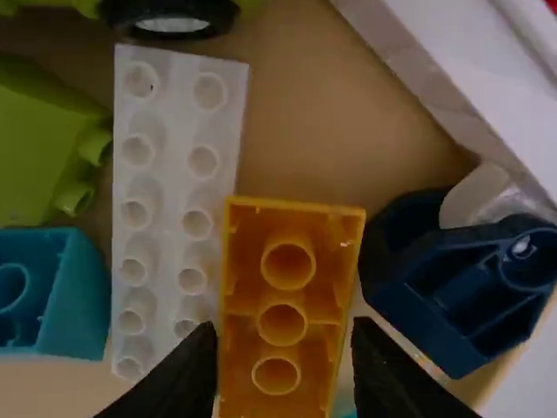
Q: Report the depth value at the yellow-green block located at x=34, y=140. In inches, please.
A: 3.1 inches
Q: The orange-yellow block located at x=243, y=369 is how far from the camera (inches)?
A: 3.6 inches
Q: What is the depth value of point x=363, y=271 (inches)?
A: 3.3 inches
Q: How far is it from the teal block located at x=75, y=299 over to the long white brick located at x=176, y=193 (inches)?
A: 1.6 inches
